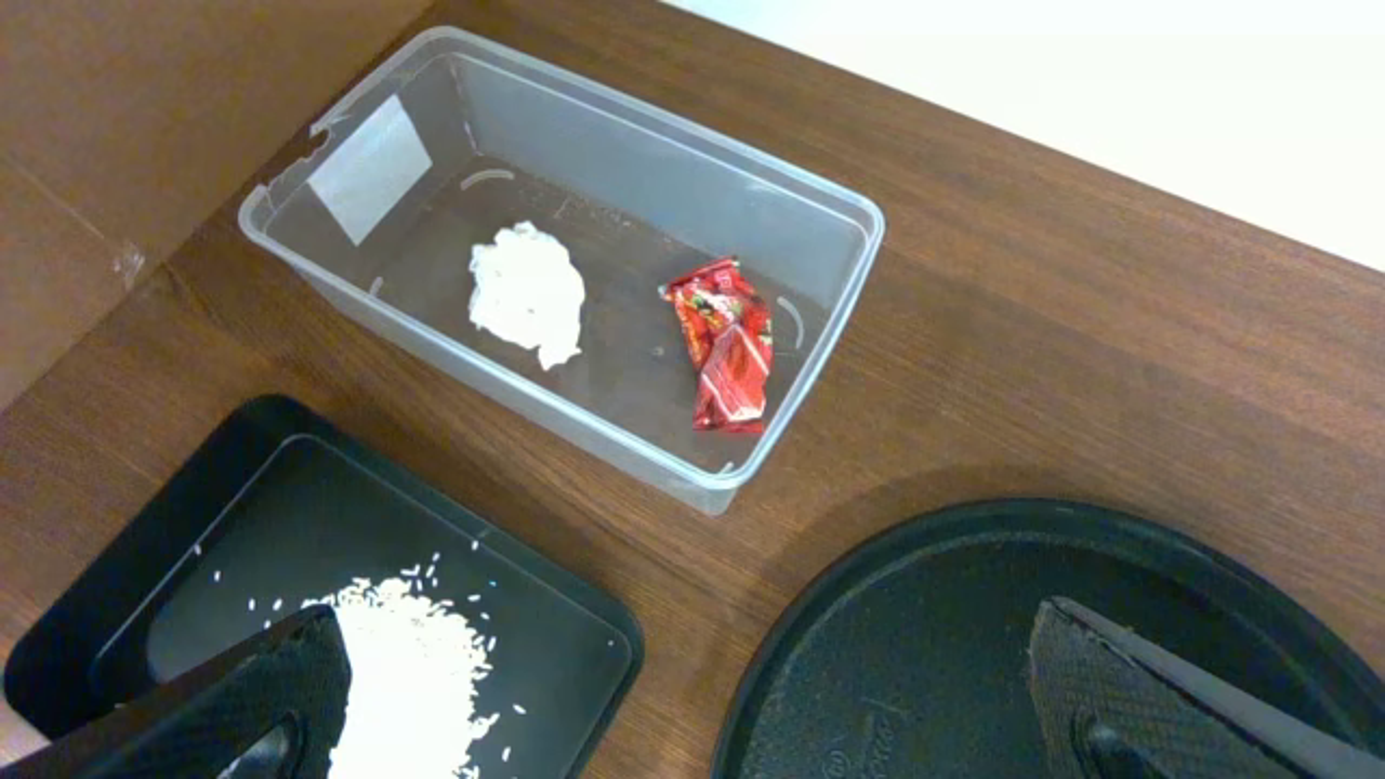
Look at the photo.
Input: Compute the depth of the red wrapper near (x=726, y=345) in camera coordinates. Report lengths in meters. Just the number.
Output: 0.417
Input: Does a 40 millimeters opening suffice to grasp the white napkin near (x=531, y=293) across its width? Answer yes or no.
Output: No
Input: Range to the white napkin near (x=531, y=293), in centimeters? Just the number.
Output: 43.2
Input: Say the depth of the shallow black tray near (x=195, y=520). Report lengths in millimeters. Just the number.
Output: 389
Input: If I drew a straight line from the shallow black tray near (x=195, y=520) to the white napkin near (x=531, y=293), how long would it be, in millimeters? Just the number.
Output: 226
